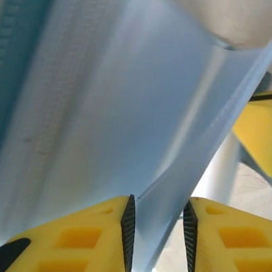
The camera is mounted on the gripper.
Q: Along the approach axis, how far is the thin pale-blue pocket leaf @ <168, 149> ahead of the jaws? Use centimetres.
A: 4.9 centimetres
